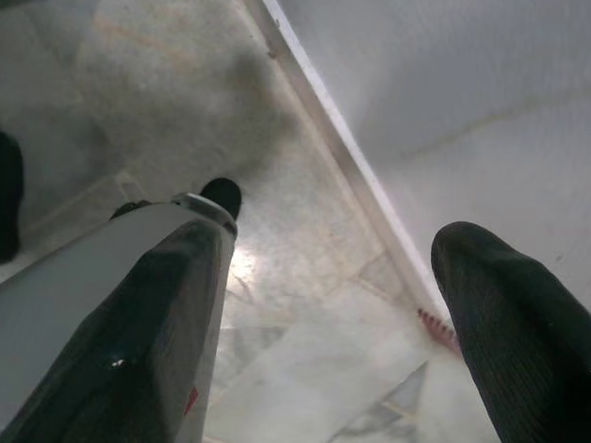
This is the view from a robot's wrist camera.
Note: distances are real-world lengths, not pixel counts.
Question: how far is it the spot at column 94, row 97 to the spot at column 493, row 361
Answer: 65.7 centimeters.

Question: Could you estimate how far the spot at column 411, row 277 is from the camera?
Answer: 67.7 centimeters.

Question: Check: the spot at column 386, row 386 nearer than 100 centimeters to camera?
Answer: Yep.

